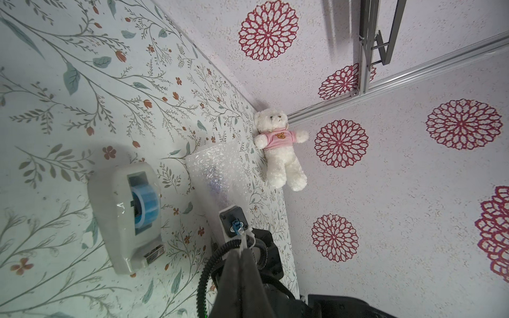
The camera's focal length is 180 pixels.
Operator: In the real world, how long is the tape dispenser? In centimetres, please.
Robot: 10
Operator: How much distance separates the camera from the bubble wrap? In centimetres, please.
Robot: 35
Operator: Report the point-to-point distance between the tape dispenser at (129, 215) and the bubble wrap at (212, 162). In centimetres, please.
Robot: 18
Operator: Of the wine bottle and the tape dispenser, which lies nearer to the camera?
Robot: tape dispenser
